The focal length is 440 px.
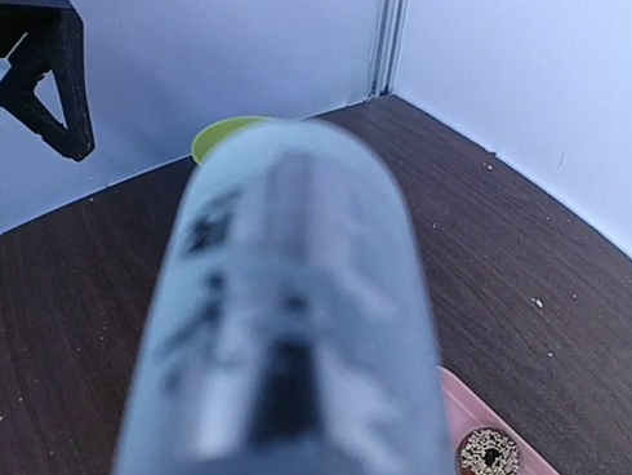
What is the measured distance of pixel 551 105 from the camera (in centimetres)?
47.4

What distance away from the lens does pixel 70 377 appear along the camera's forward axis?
0.881ft

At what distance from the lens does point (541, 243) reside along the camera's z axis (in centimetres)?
42.3

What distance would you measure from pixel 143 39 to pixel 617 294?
564 mm

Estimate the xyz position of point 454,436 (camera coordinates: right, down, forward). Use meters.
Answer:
(0.095, 0.132, 0.263)

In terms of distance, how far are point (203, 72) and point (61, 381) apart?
1.223 feet

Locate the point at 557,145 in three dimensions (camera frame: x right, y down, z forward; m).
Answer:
(0.304, -0.119, 0.486)

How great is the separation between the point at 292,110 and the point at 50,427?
0.50 meters

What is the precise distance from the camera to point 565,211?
1.546 feet

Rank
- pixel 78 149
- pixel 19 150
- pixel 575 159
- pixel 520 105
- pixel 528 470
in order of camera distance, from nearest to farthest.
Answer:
pixel 78 149, pixel 528 470, pixel 19 150, pixel 575 159, pixel 520 105

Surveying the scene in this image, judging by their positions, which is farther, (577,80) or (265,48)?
(265,48)

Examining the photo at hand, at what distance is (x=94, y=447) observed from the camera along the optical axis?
0.23 meters

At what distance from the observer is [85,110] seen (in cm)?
19.5

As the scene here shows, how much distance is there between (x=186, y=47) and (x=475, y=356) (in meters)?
0.43

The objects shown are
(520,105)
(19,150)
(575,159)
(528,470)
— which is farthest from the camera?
(520,105)

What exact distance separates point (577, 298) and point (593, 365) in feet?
0.25

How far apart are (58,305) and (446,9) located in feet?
1.91

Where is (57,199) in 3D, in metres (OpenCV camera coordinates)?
(-0.297, -0.047, 0.443)

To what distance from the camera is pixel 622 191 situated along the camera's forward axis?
43.2cm

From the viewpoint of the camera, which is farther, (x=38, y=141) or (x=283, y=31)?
(x=283, y=31)

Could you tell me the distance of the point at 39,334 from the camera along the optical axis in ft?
0.95

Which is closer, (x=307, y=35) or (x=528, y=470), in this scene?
(x=528, y=470)

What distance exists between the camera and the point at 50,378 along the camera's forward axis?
0.27 meters
